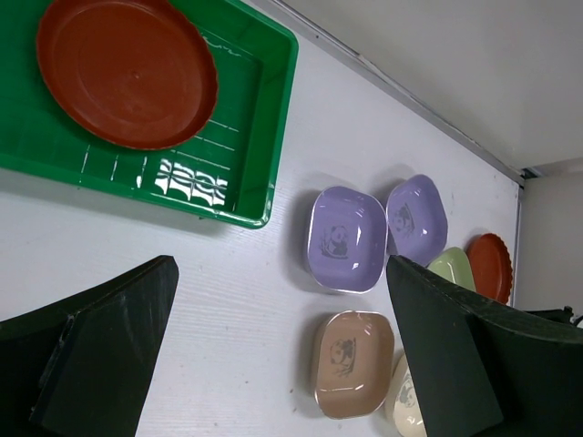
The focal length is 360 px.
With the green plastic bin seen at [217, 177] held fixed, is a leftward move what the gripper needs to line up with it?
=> Yes.
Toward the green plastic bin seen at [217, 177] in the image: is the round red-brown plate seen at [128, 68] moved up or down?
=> Down.
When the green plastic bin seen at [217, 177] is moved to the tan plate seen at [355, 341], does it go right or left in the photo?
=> Right.
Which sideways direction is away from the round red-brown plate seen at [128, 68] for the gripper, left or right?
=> Right.
